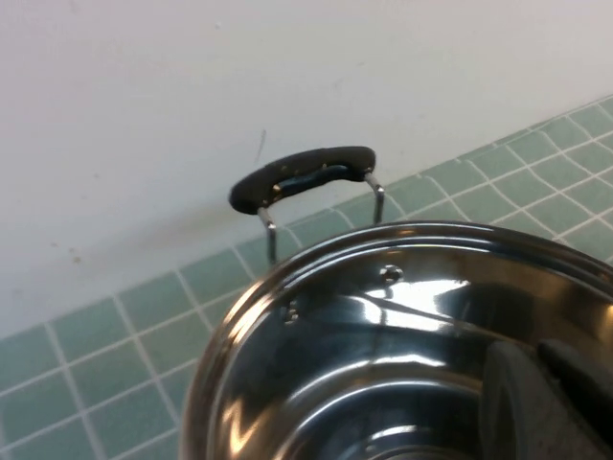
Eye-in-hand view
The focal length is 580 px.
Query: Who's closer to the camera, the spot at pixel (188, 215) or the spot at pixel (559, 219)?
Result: The spot at pixel (188, 215)
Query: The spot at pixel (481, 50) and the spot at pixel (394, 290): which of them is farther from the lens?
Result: The spot at pixel (481, 50)
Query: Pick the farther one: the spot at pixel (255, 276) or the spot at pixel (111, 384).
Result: The spot at pixel (255, 276)
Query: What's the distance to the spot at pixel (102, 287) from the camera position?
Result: 489 millimeters
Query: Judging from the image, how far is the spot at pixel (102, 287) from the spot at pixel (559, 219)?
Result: 438 millimeters
